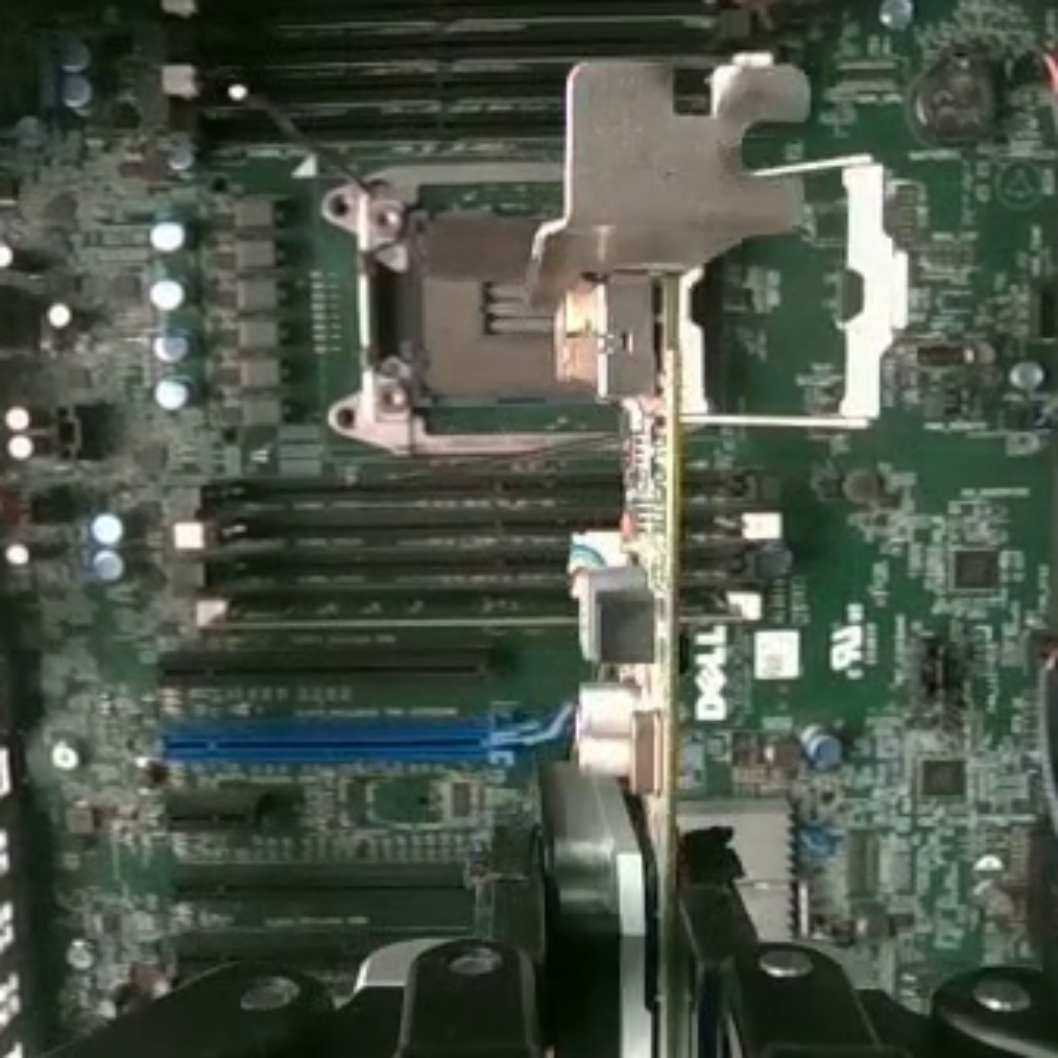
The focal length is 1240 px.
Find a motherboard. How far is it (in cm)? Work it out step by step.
Pixel: (314, 471)
Endpoints: (5, 499), (1049, 464)
Apparent size = sqrt((1049 - 5)**2 + (499 - 464)**2) = 1045 px
Real size ~ 28.2 cm
Distance from the camera = focal length * real size / apparent size = 1240 * 28.2 / 1045 = 33.5 cm
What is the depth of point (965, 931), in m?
0.344
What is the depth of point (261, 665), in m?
0.332
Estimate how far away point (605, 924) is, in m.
0.130
